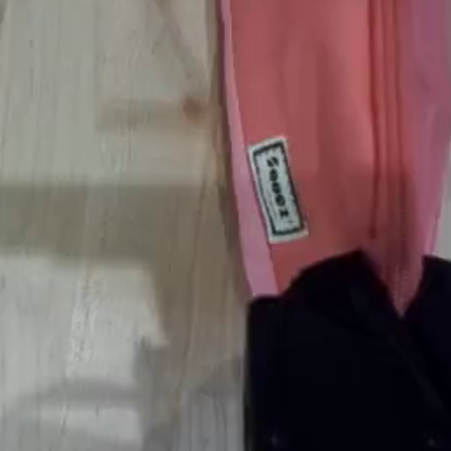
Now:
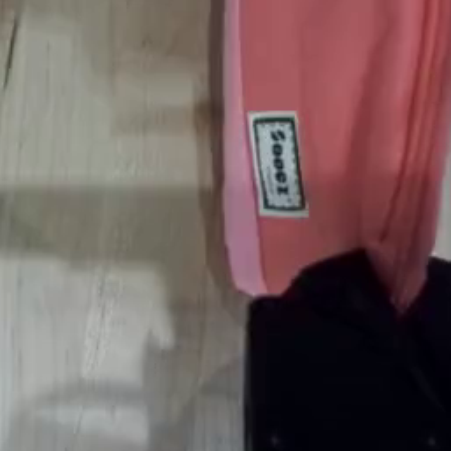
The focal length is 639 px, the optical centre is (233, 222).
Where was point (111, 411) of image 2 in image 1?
[96, 412]
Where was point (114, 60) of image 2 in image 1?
[99, 57]
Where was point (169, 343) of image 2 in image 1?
[159, 343]
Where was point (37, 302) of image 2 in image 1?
[21, 302]
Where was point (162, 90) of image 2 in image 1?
[147, 87]
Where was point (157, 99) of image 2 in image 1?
[142, 96]
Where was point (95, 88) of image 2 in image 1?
[80, 85]
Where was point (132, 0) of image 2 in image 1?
out of view
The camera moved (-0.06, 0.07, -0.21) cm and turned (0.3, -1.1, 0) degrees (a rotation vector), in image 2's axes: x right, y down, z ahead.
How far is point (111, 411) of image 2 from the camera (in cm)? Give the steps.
In image 1: (96, 412)
Lens distortion: small
Without the rotation = (96, 412) rotated by (-0.3, 1.1, 0) degrees = (109, 415)
Parallax in y = 415 - 411 = 4 px, too small to triangulate
Depth by eye ≈ 25.9 cm
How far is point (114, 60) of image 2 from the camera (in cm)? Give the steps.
In image 1: (99, 57)
Lens distortion: small
Without the rotation = (99, 57) rotated by (-0.3, 1.1, 0) degrees = (112, 61)
Parallax in x = 112 - 114 = -2 px, too small to triangulate
Depth by eye ≈ 27.2 cm
